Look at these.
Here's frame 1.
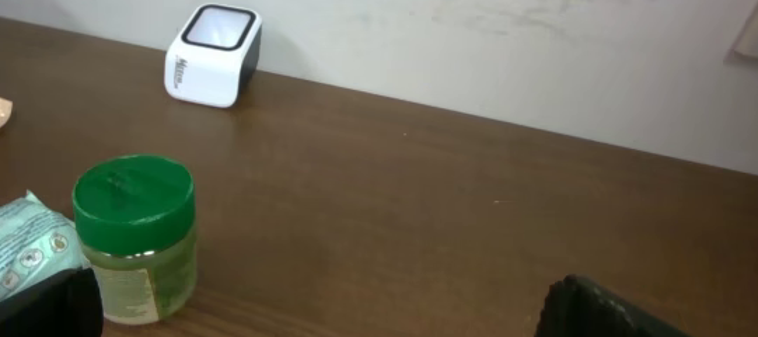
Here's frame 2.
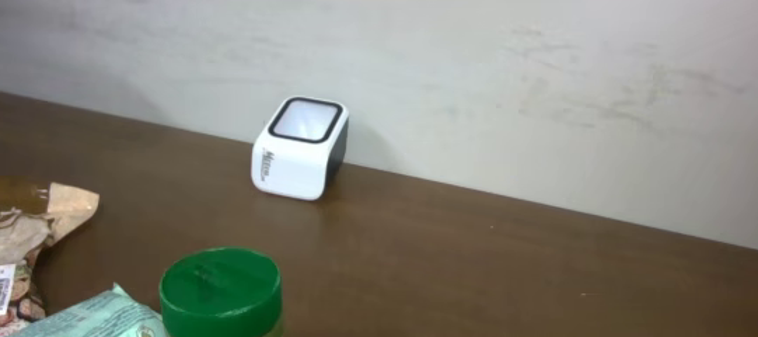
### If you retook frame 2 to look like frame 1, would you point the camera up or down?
Down

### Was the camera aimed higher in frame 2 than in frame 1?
Yes

